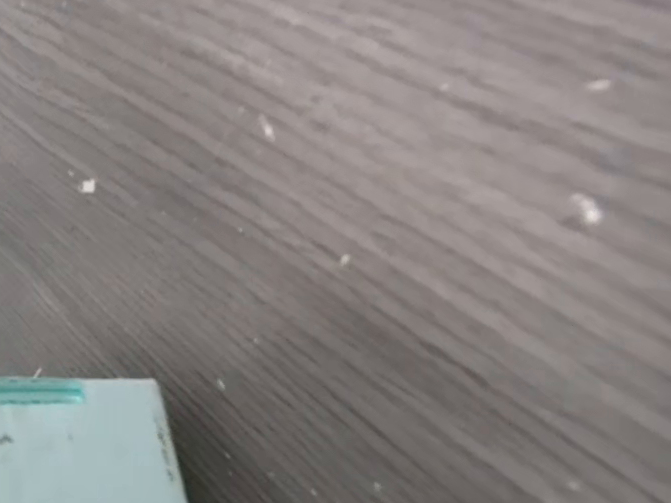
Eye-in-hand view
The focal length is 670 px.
real distance the surface at (x=567, y=295) to the surface at (x=351, y=424) (cm):
4.2
the surface at (x=35, y=46) or the surface at (x=91, y=498) farther away:
surface at (x=35, y=46)
depth of the surface at (x=501, y=45) (cm):
10.8
true distance the surface at (x=197, y=271) to the surface at (x=35, y=46) (cm):
8.6
closest between the surface at (x=197, y=271) and the surface at (x=372, y=217):
surface at (x=372, y=217)
